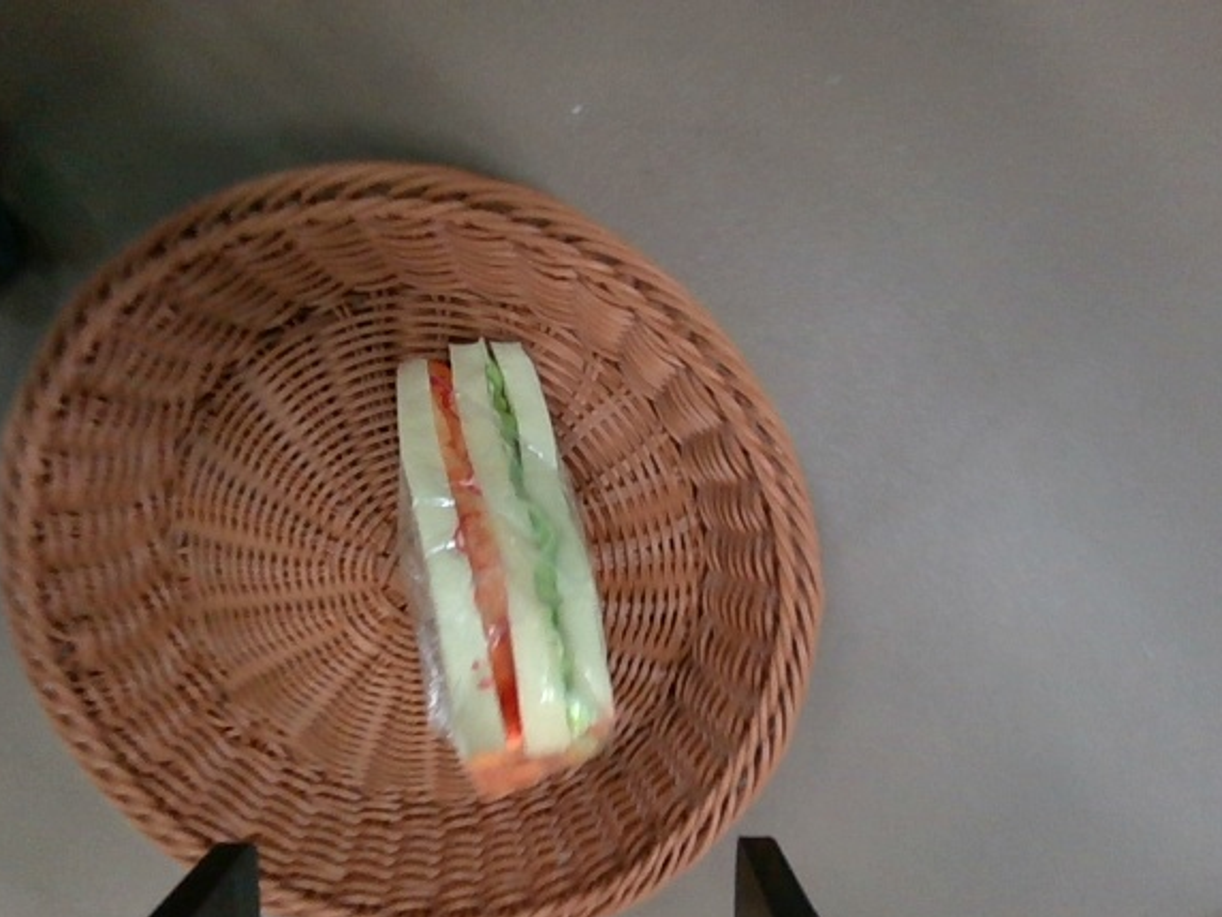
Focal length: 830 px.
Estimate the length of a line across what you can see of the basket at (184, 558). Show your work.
Physical span: about 28.2 cm
Opposite edges: (45, 346), (774, 763)
Span in the image = sqrt((774 - 45)^2 + (763 - 346)^2) = 840 px
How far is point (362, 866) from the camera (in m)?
0.328
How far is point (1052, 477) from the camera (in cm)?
32.2
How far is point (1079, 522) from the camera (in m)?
0.326
